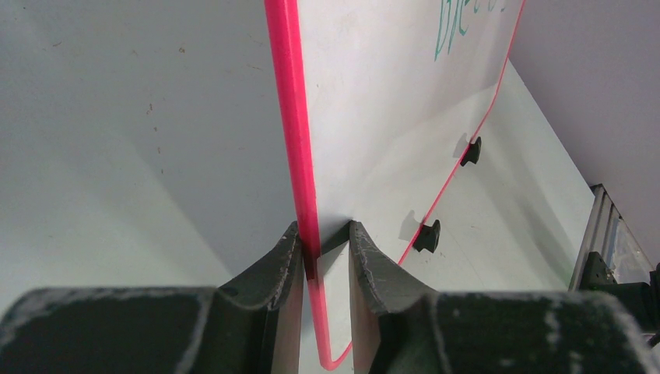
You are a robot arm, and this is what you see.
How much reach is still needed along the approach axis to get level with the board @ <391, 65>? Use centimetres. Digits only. 4.0
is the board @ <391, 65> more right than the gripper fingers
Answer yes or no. Yes
